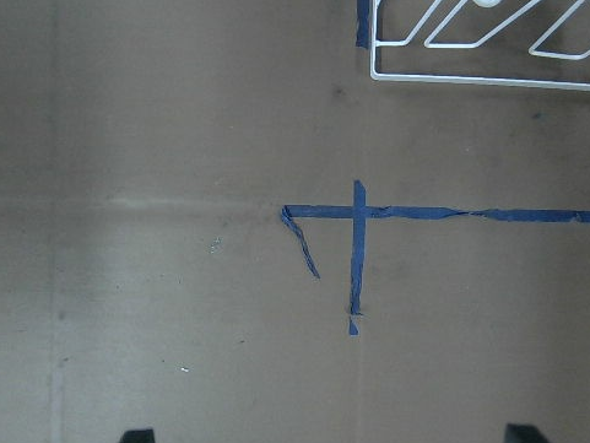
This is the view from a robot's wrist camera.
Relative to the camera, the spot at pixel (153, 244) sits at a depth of 47.0 centimetres.
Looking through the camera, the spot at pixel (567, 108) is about 47.4 centimetres away.
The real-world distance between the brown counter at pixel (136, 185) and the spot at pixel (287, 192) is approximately 12.5 centimetres.
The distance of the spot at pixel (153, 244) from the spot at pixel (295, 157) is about 13.7 centimetres.
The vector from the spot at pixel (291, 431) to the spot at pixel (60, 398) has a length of 19.5 centimetres.
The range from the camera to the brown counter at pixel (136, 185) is 47.0 centimetres.
